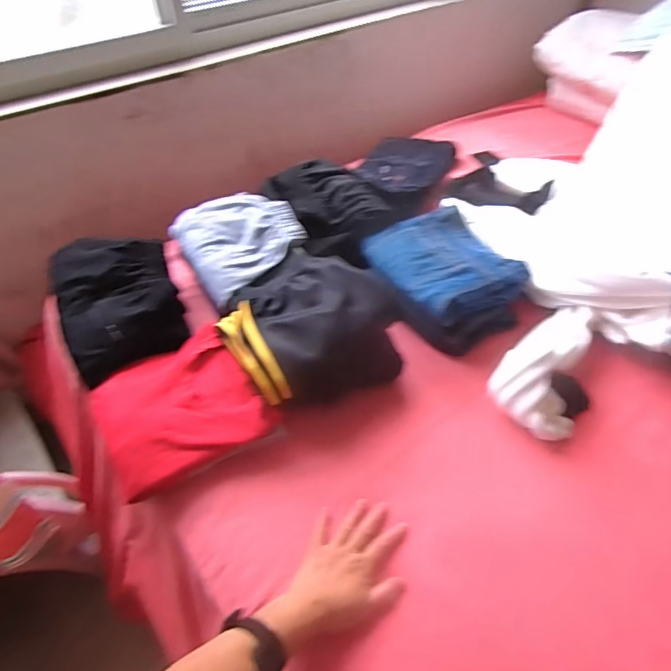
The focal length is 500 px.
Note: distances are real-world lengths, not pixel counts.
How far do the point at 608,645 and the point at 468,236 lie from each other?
2.116 feet

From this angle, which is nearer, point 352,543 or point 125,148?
point 352,543

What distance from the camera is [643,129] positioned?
1.01m

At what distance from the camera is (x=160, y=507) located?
71.1 centimetres

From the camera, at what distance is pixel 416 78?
1.45m

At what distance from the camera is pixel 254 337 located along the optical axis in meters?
0.70

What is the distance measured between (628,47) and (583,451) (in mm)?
1135

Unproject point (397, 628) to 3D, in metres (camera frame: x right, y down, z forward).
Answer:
(0.066, 0.315, 0.527)

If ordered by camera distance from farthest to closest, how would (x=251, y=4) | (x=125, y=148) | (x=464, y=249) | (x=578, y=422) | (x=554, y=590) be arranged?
(x=251, y=4)
(x=125, y=148)
(x=464, y=249)
(x=578, y=422)
(x=554, y=590)

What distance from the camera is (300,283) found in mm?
759

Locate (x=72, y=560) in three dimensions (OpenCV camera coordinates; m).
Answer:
(-0.504, 0.432, 0.940)

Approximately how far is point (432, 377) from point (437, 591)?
0.29 m

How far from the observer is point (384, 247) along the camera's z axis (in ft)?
2.87

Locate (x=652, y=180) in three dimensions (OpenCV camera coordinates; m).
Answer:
(0.567, -0.277, 0.897)

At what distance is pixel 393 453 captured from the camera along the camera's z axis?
68.7cm

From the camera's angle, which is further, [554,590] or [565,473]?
[565,473]

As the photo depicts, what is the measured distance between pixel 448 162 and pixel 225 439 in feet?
2.90

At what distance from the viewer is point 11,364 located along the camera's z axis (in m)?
1.10

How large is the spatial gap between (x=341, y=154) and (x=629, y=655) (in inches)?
48.47

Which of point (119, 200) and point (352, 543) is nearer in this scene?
point (352, 543)

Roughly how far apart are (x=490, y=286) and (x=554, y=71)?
94.4cm

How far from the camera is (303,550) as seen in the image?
0.61 metres

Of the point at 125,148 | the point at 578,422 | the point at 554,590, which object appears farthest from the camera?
the point at 125,148
